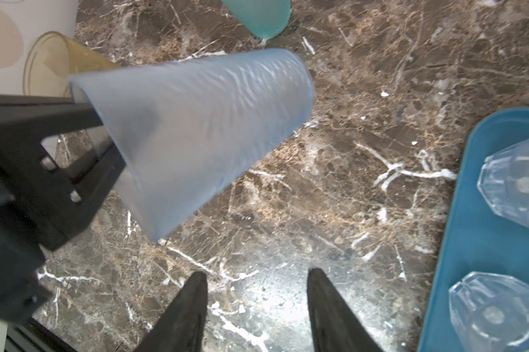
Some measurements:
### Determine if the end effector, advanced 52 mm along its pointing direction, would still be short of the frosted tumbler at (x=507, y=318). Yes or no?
no

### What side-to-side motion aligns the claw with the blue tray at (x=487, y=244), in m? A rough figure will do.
0.21 m to the right to line up with the blue tray at (x=487, y=244).

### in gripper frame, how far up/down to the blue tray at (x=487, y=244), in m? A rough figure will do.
In the gripper's frame, the vertical correction needed to align with the blue tray at (x=487, y=244) is 0.07 m down.

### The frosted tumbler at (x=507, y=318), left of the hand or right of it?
My answer: right.

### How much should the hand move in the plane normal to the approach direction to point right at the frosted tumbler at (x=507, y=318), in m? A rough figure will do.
The in-plane displacement from the gripper axis to the frosted tumbler at (x=507, y=318) amounts to 0.16 m to the right and 0.06 m down.

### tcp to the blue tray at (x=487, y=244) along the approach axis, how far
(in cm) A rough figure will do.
9 cm more.

